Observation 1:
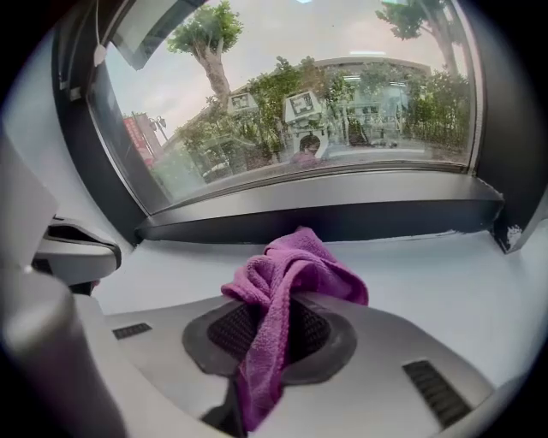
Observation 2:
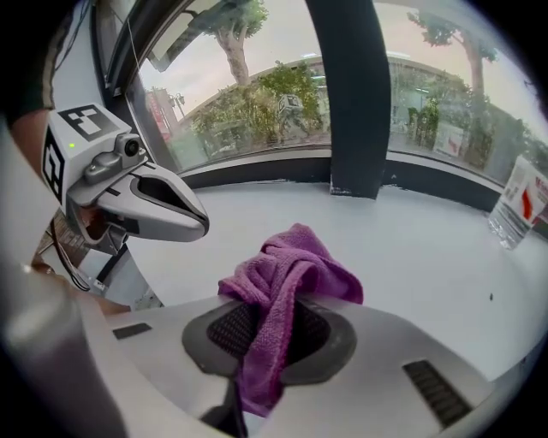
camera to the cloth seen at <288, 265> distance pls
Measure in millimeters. 91 mm
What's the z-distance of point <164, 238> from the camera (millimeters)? 95 mm
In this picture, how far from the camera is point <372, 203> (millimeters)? 165 mm
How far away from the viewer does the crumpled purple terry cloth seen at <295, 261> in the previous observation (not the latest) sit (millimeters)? 95 mm
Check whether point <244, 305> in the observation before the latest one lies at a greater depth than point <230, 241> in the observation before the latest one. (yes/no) no
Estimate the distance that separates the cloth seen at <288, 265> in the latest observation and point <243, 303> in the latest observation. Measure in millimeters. 40 mm
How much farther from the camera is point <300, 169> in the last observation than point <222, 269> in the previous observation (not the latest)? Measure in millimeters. 78 mm
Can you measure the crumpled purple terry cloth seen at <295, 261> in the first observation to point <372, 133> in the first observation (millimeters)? 180 mm
